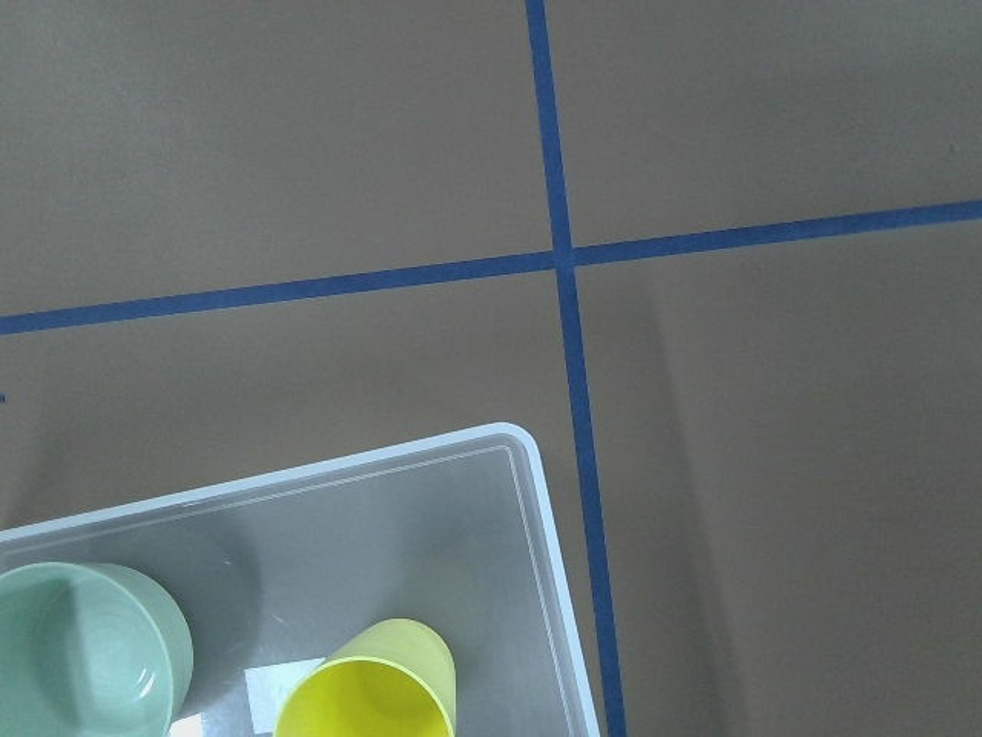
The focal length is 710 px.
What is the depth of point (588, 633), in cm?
37.1
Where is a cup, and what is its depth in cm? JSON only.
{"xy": [373, 688], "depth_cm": 36.4}
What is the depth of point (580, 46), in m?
0.379
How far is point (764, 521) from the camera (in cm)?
36.7
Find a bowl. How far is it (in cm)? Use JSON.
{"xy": [83, 647], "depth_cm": 38.5}
